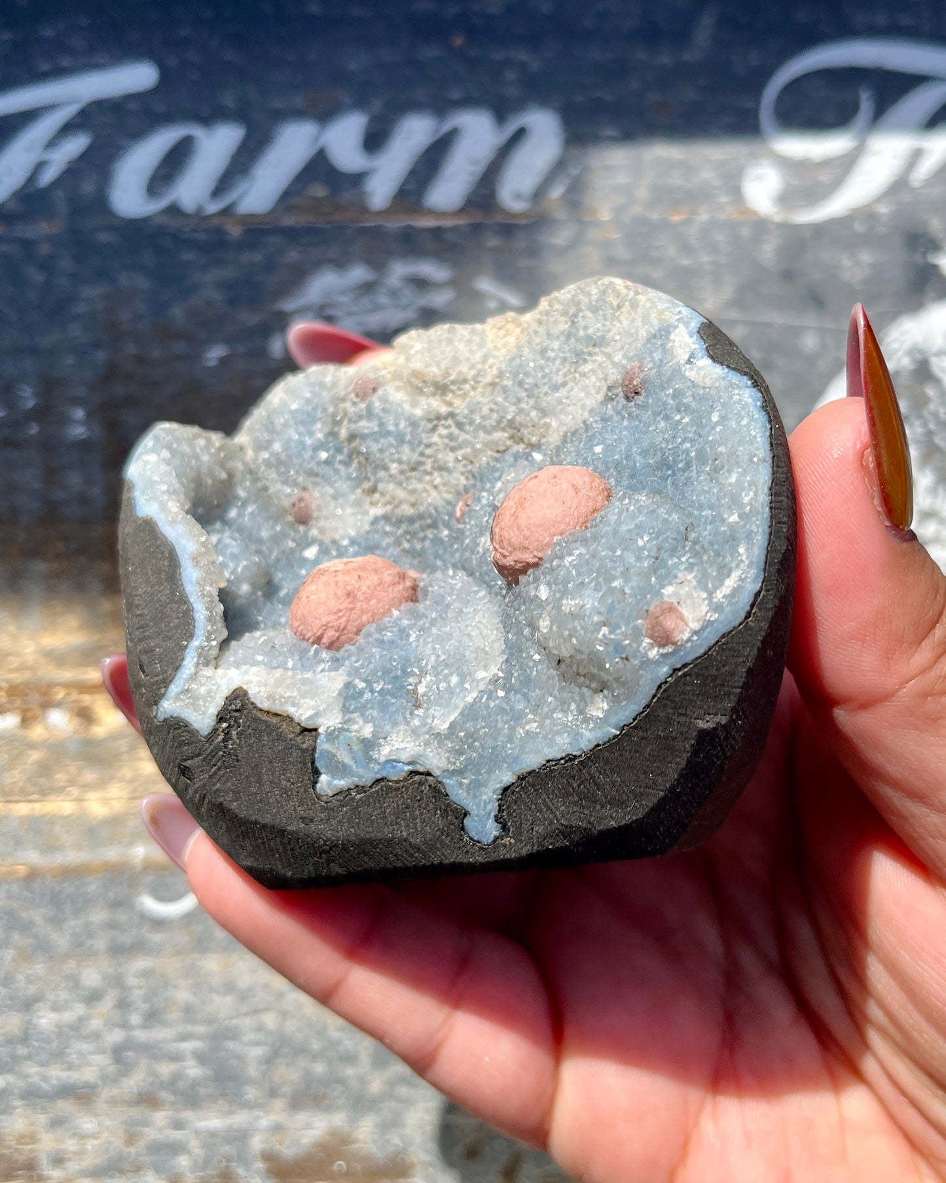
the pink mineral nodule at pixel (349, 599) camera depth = 195 mm
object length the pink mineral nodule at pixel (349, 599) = 17 mm
